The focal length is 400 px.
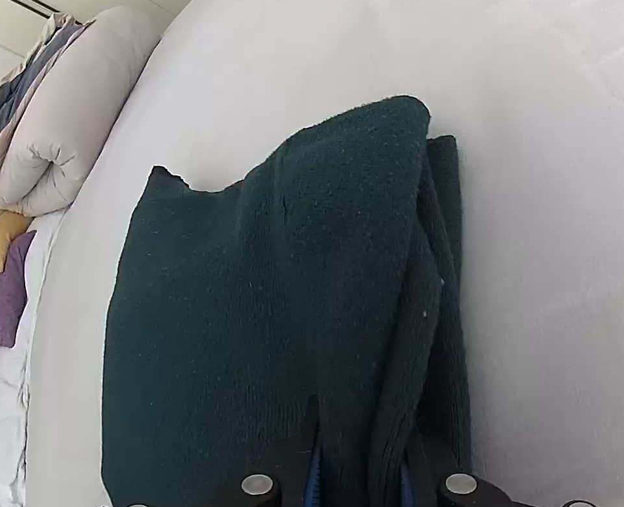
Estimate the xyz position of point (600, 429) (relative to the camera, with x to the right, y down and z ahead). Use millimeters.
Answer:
(74, 43, 77)

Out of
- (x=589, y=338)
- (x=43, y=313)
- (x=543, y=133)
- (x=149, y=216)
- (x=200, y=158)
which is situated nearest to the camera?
(x=589, y=338)

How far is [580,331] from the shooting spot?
0.09 metres

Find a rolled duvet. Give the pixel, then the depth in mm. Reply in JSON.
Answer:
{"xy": [58, 115], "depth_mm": 883}

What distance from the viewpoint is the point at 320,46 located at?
26.9cm

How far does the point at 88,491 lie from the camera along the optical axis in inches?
12.94

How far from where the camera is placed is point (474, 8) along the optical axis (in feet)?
0.56

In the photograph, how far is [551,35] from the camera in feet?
0.43

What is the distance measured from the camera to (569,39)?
0.12 m

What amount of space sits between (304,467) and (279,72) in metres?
0.29

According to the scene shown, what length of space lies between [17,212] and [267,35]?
1244 mm

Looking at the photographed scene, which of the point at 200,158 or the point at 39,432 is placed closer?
the point at 200,158

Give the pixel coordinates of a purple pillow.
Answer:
(3, 303)

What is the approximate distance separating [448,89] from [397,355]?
12.5cm

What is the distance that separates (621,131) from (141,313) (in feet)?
0.80

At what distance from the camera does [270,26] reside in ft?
1.21

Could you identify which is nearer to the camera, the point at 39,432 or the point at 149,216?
the point at 149,216

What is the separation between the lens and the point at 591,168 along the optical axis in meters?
0.10

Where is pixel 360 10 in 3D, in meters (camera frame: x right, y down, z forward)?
(0.030, -0.177, 0.252)
